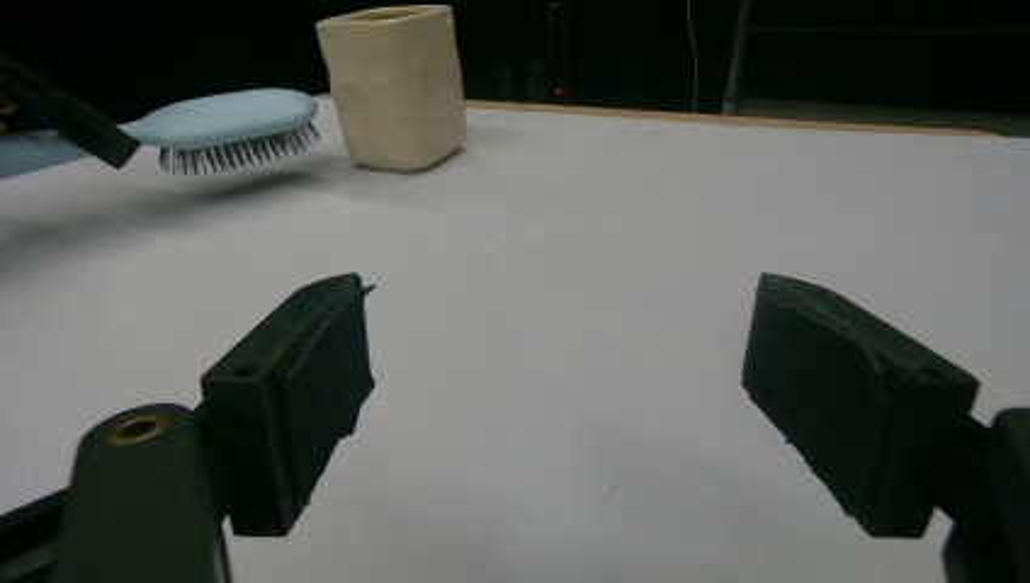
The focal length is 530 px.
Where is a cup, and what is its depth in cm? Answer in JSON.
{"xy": [387, 47], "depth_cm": 35.2}
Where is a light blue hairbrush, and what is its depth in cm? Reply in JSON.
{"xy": [244, 127], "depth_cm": 36.5}
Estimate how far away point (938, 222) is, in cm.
28.6
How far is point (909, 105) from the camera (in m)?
1.400
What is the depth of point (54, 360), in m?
0.241
